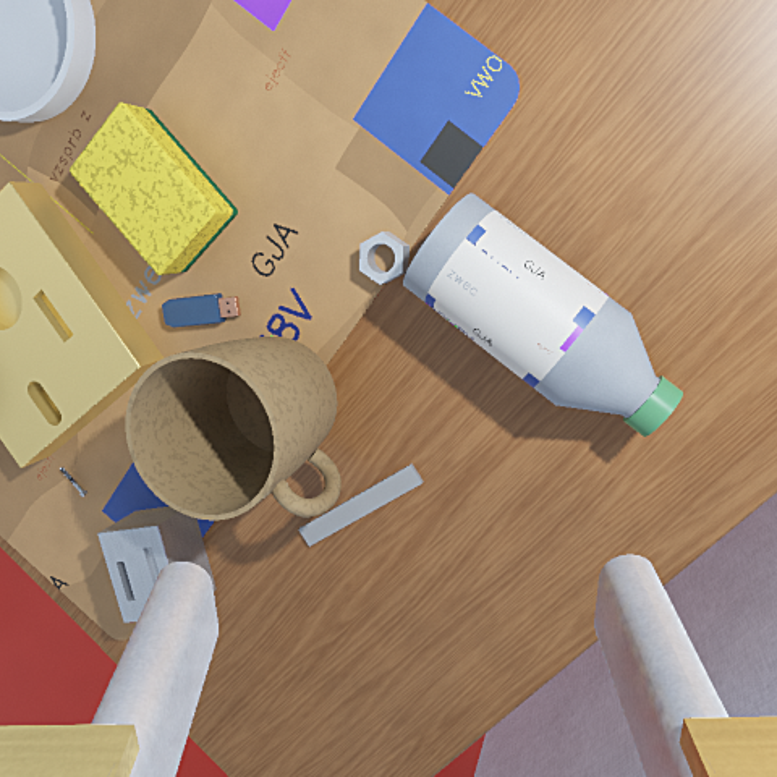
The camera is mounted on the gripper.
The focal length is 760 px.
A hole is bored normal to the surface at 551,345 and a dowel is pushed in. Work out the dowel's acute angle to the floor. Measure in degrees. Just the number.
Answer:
86
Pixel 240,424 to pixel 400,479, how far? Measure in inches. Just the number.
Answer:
4.4
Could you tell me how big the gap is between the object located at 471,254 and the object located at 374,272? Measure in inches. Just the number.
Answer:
0.4
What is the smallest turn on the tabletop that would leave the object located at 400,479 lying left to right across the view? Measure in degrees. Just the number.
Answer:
34
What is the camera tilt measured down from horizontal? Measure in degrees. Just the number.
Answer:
69
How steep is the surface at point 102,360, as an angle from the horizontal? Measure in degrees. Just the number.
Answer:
0
